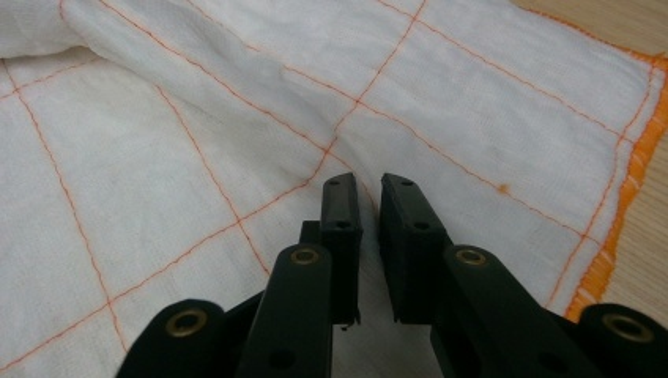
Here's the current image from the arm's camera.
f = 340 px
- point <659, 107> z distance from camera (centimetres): 13.1
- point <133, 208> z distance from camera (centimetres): 10.1
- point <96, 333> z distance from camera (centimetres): 10.2
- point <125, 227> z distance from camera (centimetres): 10.7
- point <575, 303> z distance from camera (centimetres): 10.4
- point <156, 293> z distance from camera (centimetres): 10.0
